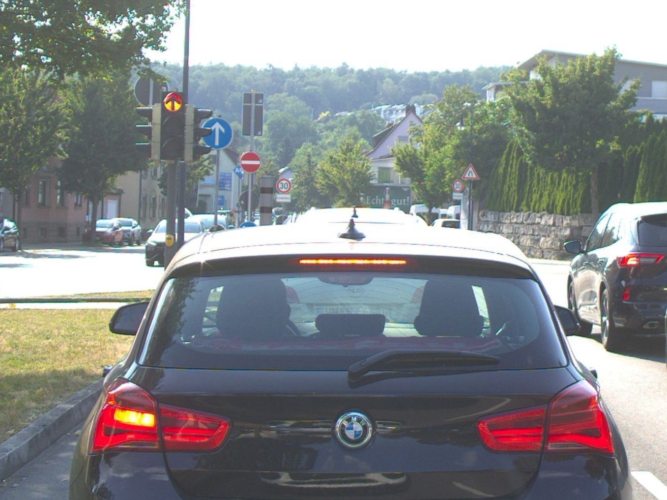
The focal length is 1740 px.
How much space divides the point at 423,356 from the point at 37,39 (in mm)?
11540

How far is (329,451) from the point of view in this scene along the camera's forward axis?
4.90 meters

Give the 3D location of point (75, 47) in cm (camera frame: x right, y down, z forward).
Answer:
(-251, -195, 1694)

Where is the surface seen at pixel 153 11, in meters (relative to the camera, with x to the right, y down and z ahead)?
(-1.70, -2.24, 16.49)

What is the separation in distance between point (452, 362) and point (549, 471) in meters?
0.50

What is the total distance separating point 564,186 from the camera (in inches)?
2770

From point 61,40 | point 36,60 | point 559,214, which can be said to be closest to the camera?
point 61,40

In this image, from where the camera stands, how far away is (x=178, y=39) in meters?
17.3

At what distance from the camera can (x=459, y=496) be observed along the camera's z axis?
487 cm

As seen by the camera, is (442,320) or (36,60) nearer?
(442,320)

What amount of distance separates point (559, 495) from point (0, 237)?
6565cm

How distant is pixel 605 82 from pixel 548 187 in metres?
12.5

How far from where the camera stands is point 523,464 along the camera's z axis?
4.93 m

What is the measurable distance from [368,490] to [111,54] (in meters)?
12.6

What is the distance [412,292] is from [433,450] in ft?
2.07

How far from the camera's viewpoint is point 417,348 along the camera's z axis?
504cm

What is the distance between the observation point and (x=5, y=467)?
9.45m

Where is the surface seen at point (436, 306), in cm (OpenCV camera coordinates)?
(35, 19, 586)

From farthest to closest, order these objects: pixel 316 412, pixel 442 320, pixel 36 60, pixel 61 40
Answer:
pixel 36 60 > pixel 61 40 > pixel 442 320 > pixel 316 412

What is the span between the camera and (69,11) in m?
16.0

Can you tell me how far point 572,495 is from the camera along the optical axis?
16.2 ft

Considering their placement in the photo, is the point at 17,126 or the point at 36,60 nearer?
the point at 36,60

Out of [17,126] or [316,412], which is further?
[17,126]
